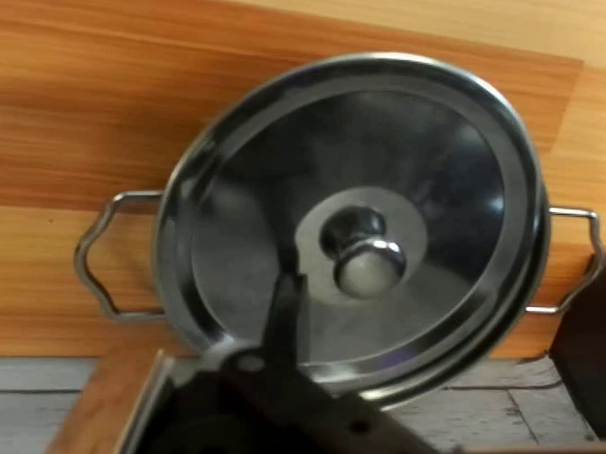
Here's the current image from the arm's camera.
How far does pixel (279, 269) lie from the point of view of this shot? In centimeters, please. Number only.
17.3

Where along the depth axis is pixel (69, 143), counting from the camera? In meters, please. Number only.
0.175

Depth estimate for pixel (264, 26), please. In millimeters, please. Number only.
168

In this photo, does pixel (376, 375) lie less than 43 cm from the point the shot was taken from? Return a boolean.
True

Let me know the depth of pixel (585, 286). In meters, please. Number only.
0.220

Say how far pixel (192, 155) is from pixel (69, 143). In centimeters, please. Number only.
4.1

